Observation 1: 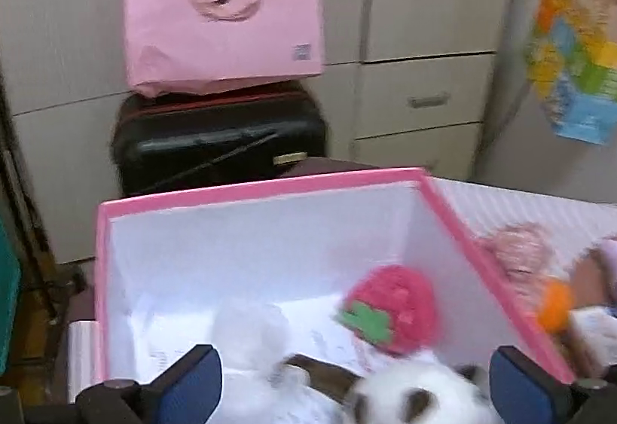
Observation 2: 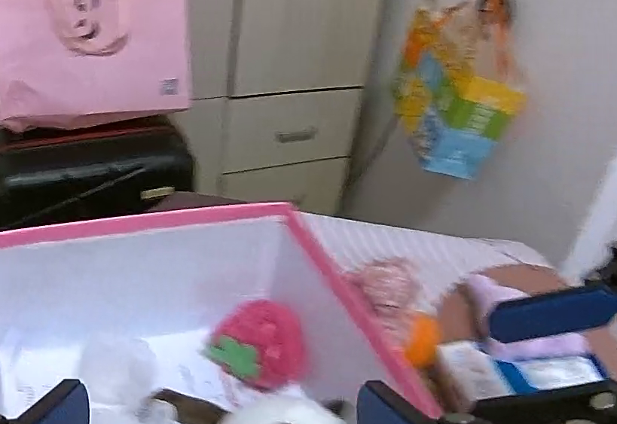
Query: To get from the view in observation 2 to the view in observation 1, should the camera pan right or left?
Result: left
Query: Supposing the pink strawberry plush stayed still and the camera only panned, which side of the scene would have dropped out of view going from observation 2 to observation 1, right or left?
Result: right
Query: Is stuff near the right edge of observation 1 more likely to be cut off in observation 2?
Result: no
